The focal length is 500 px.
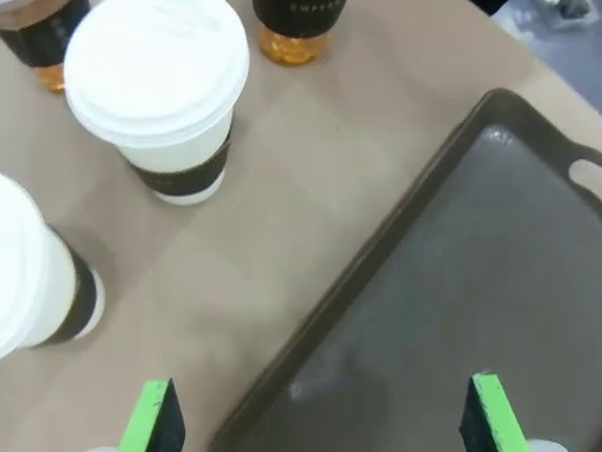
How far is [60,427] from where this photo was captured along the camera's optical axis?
12.70 inches

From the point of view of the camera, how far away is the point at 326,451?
0.337m

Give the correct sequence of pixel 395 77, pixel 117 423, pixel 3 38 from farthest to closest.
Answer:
pixel 395 77
pixel 117 423
pixel 3 38

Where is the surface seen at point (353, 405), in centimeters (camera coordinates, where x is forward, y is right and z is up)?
(34.7, 3.7, -12.9)

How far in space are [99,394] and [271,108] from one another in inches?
10.02

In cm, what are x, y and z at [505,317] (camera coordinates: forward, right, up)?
(37.6, 16.2, -7.2)

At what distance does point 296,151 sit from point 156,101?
0.189 m

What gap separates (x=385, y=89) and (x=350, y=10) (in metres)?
0.087

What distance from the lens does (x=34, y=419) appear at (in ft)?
1.054

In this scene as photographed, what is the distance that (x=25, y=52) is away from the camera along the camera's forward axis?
0.303 m

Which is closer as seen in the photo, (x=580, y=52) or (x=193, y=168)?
(x=193, y=168)

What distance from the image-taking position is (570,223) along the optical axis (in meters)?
0.403

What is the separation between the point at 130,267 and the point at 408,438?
0.241m

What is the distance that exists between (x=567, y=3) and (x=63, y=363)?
1.980m

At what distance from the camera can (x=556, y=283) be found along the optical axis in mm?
388

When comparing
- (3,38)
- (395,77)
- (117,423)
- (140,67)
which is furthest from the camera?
(395,77)

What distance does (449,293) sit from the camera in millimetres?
375

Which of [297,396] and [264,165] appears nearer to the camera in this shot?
[297,396]

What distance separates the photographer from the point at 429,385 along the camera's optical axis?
35.6 centimetres

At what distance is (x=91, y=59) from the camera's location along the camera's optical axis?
21.2 cm

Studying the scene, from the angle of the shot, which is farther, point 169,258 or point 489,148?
point 489,148

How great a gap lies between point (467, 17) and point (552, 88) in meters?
0.108

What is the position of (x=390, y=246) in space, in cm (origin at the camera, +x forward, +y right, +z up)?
(37.1, 6.7, -1.5)
